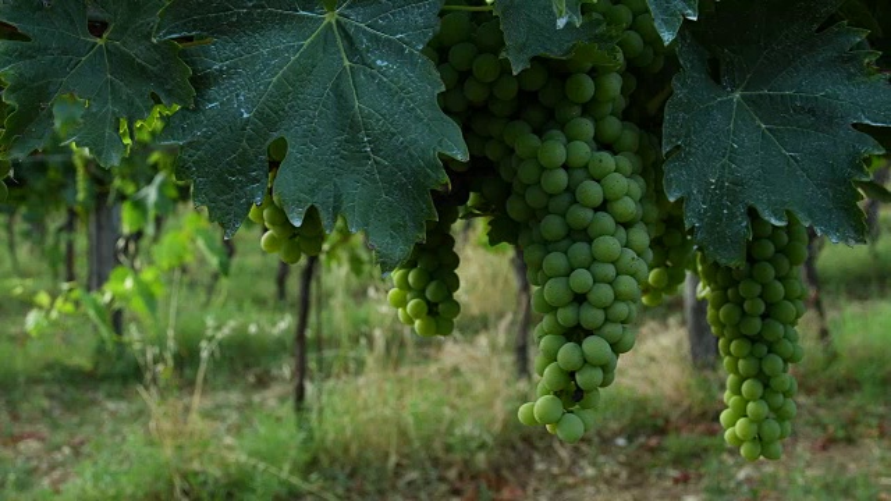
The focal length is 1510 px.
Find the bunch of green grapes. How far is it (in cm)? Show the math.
Location: (578, 235)
Opposite edges: (578, 57), (578, 439)
Apparent size = 439 − 57 = 382 px
True size ≈ 20.0 cm
Distance = focal length × true size ÷ apparent size = 1510 × 20.0 ÷ 382 = 79.1 cm
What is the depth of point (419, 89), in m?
0.756
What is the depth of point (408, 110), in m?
0.756
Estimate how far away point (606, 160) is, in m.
0.799
